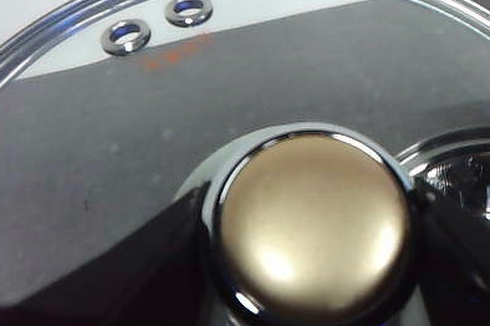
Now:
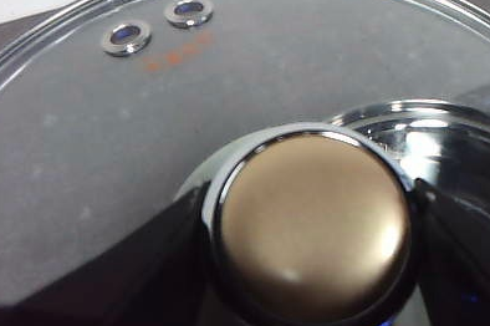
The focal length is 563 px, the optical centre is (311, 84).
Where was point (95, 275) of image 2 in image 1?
on the gripper
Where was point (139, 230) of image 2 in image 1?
on the gripper
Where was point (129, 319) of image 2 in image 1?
on the gripper
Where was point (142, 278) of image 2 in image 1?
on the gripper
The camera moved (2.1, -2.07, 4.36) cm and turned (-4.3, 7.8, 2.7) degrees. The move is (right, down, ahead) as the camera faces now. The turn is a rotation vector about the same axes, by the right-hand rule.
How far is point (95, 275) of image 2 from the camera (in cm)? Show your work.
In image 1: it moves with the camera, so can't triangulate
Depth by eye ≈ 8.8 cm
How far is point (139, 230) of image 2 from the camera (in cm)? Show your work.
In image 1: it moves with the camera, so can't triangulate
Depth by eye ≈ 10.4 cm
